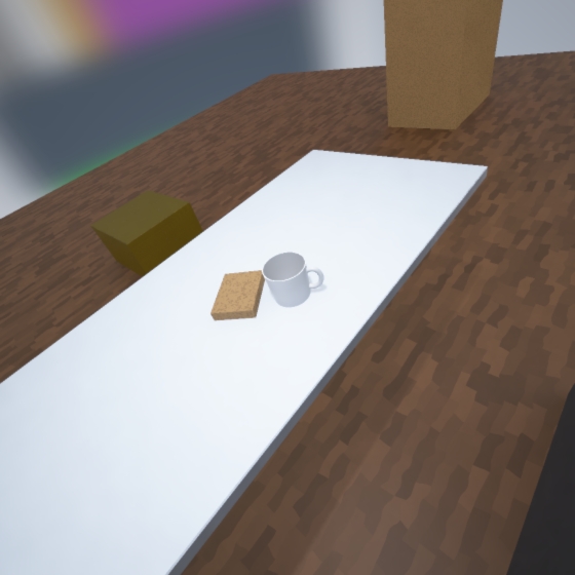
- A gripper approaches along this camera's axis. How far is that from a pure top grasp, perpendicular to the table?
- 48 deg.
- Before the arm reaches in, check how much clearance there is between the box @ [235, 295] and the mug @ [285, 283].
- 0.027 m.
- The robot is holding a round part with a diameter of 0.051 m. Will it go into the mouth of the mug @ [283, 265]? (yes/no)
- Yes.
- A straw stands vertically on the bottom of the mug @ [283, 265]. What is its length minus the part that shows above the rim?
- 0.072 m.
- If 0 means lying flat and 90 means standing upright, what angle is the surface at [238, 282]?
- 0 deg.
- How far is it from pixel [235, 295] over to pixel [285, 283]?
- 0.129 m.
